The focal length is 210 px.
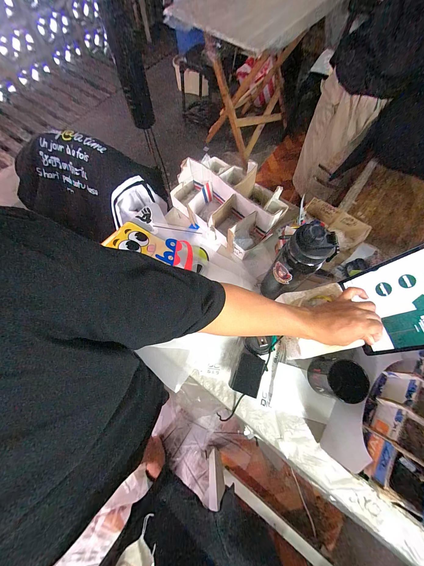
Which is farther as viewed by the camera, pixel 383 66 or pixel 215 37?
pixel 215 37

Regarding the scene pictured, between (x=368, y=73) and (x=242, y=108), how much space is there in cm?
155.8

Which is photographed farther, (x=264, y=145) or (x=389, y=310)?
(x=264, y=145)

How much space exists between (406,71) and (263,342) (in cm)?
95.7

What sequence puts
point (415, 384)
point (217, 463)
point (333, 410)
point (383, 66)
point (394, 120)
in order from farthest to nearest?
point (217, 463) → point (394, 120) → point (383, 66) → point (333, 410) → point (415, 384)

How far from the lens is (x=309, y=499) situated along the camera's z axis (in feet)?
3.284

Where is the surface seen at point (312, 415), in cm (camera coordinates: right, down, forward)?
(22.8, 30.1, 47.6)

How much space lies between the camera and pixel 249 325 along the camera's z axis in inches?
13.60

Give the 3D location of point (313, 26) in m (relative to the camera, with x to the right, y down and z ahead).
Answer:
(0.685, -1.724, 1.414)

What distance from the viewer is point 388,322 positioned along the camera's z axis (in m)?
0.400

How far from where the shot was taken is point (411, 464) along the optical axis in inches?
13.07

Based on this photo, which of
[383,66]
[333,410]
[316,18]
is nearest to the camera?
[333,410]

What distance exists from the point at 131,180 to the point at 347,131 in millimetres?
811

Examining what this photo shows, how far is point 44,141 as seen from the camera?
71.6 cm

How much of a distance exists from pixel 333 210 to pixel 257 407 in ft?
1.858

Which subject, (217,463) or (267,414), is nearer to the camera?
(267,414)

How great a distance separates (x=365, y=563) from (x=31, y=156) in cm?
198.4

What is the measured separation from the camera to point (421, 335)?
0.359 metres

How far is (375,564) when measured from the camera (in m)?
0.810

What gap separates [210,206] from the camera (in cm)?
68.1

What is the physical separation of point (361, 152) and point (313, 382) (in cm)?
88.8

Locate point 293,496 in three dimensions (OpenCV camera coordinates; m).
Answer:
(0.381, 0.993, 0.977)

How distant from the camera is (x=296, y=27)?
1.245 metres
